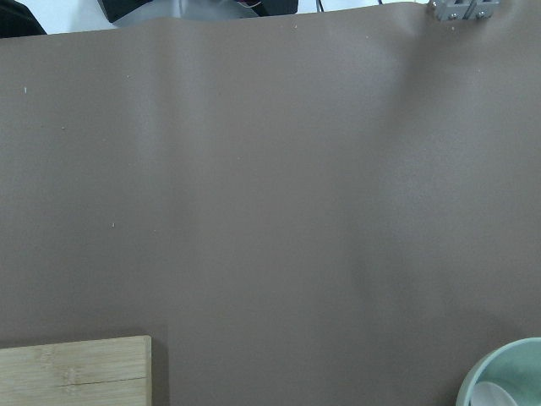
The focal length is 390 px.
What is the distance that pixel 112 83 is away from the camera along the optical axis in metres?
0.44

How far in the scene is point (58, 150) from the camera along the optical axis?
1.343 ft

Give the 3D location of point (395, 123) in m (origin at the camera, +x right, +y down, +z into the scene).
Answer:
(0.131, -0.086, 0.416)

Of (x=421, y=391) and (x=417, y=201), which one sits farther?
(x=417, y=201)

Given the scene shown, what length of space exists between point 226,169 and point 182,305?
139 millimetres

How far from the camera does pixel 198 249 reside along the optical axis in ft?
1.22

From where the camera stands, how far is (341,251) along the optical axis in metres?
0.37

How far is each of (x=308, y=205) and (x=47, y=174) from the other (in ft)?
0.87

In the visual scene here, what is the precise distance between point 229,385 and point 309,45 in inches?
14.39

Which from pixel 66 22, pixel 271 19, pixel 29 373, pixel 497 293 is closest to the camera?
pixel 29 373

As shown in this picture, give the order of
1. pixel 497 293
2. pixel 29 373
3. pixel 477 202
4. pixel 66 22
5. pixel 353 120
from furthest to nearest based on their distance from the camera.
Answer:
pixel 66 22
pixel 353 120
pixel 477 202
pixel 497 293
pixel 29 373

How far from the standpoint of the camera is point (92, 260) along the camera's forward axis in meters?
0.37

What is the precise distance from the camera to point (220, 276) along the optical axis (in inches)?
14.34

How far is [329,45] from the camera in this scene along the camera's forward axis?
1.481 ft

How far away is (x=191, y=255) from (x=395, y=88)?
0.28 m

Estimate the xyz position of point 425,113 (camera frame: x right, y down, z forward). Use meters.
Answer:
(0.165, -0.098, 0.420)

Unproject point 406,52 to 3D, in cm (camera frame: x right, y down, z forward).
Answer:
(15.4, -17.3, 44.7)

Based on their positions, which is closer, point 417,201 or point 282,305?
point 282,305

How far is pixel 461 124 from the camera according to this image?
0.41 metres

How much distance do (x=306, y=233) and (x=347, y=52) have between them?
0.718 feet

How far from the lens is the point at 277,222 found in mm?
381

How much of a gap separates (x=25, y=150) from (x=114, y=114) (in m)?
0.10
